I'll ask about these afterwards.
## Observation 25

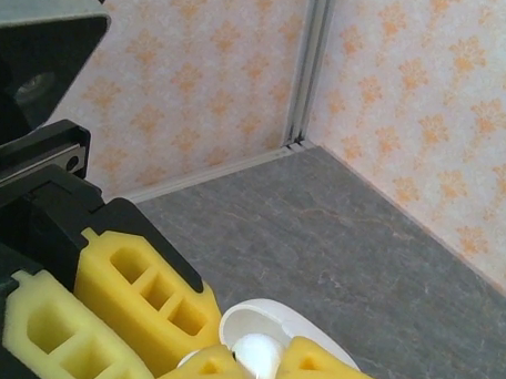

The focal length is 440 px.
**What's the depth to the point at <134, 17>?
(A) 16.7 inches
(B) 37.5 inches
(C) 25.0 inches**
C

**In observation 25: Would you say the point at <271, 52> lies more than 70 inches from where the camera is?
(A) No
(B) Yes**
A

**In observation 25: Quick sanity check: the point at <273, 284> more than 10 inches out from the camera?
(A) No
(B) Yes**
B

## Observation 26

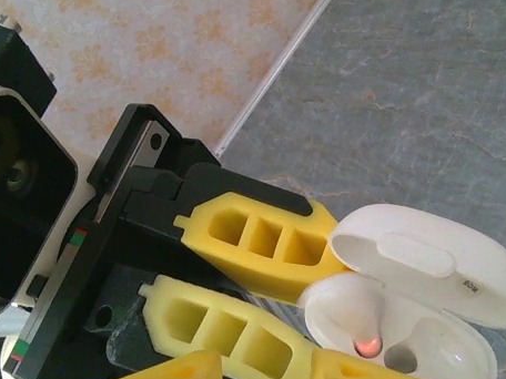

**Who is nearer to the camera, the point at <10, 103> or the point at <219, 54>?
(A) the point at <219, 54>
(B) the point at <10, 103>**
B

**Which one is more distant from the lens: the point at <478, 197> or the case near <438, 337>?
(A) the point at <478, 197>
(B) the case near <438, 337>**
A

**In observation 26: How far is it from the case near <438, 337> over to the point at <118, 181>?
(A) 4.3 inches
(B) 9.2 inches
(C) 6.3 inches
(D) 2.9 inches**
A

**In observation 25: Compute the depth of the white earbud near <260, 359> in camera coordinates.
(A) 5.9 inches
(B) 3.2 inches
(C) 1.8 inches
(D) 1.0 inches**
B

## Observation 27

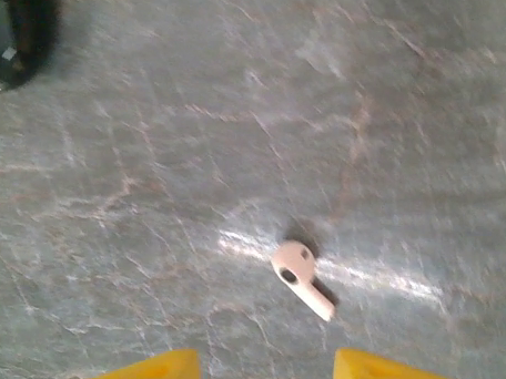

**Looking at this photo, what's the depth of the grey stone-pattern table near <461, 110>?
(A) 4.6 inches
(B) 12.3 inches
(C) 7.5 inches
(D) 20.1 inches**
A

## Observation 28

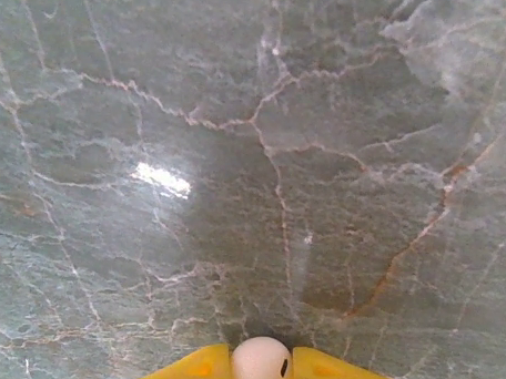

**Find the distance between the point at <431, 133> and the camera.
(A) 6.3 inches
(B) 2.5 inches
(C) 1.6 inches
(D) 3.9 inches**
B

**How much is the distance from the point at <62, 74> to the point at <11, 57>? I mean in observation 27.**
0.7 inches

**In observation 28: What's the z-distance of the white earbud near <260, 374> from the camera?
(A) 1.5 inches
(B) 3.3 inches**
B

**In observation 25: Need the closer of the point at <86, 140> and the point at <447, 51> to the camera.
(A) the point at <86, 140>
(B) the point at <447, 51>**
A

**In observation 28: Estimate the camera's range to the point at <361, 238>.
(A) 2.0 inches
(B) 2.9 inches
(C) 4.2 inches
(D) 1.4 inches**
B

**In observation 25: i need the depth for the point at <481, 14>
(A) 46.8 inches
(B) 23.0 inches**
B

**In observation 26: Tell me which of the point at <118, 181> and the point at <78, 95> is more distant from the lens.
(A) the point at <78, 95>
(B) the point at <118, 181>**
A

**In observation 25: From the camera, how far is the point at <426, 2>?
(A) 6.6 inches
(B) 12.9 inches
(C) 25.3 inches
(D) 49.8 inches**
C

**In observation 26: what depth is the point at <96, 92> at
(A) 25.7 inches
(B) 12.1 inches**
A

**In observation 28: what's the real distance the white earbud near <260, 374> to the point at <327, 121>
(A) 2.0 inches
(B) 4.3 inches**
A

